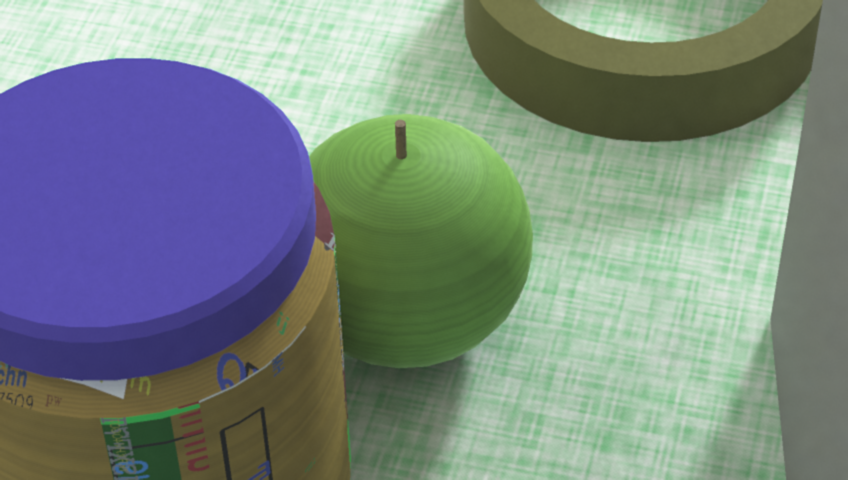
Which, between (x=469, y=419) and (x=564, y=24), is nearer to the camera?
(x=469, y=419)

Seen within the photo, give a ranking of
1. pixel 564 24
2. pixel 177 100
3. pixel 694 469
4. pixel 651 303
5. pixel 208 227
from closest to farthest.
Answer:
1. pixel 208 227
2. pixel 177 100
3. pixel 694 469
4. pixel 651 303
5. pixel 564 24

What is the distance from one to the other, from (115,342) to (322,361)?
0.055 meters

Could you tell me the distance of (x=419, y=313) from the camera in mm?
450

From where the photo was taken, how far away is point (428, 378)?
0.482 metres

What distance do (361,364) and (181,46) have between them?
0.430 ft

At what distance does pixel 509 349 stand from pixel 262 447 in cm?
10.6

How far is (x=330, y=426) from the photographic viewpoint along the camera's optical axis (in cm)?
42.2

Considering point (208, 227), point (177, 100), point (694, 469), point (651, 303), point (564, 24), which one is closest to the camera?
point (208, 227)

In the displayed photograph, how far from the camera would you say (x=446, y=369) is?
1.588 feet

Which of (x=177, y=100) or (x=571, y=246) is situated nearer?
(x=177, y=100)

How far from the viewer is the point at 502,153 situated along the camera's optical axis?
1.757 feet

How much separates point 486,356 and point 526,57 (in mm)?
92

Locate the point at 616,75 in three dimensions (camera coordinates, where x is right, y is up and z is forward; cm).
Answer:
(5.1, 4.3, 52.2)

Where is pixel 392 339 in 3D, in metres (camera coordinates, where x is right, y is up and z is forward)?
(-0.007, -0.023, 0.455)

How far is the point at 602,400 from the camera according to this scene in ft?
1.563

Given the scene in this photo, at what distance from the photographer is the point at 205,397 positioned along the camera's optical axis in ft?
1.236

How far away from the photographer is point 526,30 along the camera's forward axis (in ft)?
1.750

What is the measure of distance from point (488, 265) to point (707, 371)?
2.65 inches

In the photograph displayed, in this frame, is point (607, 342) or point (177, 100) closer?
point (177, 100)

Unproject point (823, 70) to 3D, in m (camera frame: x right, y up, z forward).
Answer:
(0.084, 0.036, 0.416)

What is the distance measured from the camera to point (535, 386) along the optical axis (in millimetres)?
480

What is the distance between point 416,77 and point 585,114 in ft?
0.171
